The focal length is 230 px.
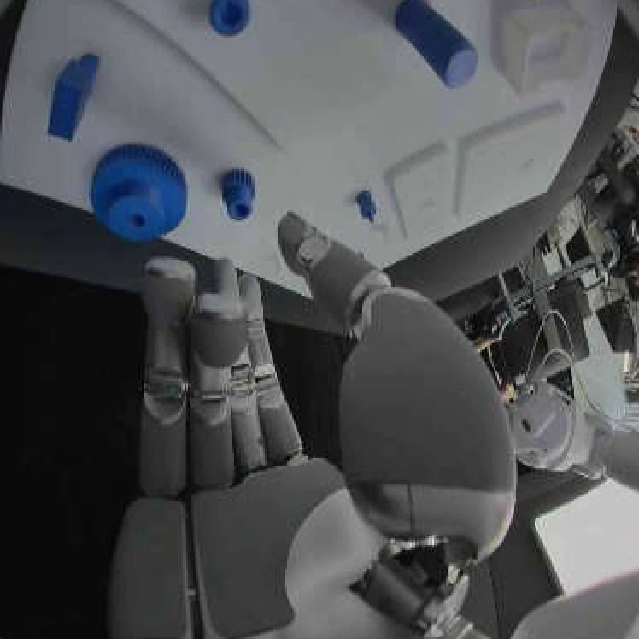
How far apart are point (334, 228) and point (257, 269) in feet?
0.293

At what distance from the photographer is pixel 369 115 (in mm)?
116

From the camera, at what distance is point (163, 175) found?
0.099 m

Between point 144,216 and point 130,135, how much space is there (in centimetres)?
3.8

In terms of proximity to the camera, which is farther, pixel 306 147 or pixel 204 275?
pixel 204 275

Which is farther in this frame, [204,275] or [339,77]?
[204,275]

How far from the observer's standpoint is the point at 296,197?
6.65 inches

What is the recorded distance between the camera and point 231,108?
0.095m

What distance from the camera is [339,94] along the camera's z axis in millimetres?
99

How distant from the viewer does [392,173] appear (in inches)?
6.50

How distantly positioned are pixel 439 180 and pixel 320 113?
124 millimetres

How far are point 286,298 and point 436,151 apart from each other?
257mm

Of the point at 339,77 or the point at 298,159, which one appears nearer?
the point at 339,77

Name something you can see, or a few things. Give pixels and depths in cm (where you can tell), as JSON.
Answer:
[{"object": "small blue knob", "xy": [238, 192], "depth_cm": 12.2}, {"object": "tiny blue peg", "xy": [368, 204], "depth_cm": 17.8}, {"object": "blue cylinder", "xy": [436, 40]}, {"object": "blue block", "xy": [72, 96]}, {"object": "blue gear", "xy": [137, 192], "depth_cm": 9.3}]

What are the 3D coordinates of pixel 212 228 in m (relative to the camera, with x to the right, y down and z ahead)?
(-0.085, -0.059, 0.167)

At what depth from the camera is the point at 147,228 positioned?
0.369 feet

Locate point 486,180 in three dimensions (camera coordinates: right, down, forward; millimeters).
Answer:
(170, -114, 184)

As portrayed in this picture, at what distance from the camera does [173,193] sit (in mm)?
110
